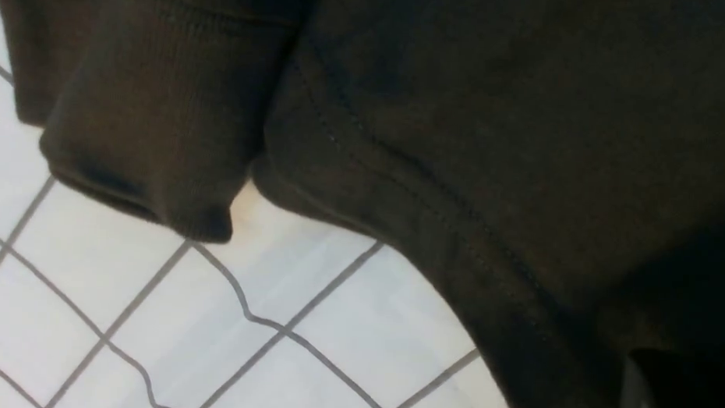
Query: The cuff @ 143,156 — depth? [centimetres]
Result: 16.8
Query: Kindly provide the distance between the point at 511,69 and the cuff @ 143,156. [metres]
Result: 0.086
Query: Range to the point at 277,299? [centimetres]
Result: 19.9
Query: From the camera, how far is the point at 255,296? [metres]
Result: 0.201
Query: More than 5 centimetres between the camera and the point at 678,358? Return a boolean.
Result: true
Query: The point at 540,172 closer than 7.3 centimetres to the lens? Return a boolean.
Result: false
